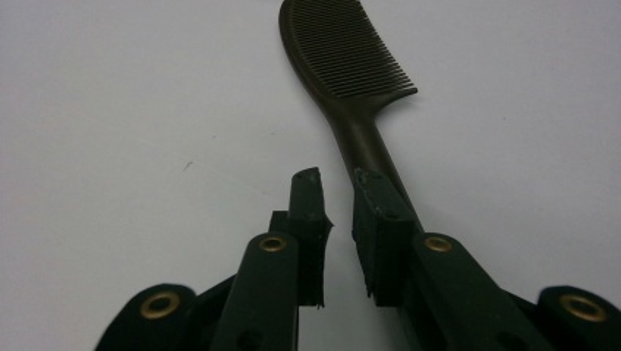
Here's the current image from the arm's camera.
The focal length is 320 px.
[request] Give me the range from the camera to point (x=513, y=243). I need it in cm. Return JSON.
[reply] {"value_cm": 12.0}
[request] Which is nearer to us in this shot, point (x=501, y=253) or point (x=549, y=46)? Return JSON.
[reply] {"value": "point (x=501, y=253)"}
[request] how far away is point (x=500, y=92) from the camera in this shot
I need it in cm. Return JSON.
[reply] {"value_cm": 15.1}
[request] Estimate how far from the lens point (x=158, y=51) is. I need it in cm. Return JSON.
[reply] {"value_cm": 19.2}
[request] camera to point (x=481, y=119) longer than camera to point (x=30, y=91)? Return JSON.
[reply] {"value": false}
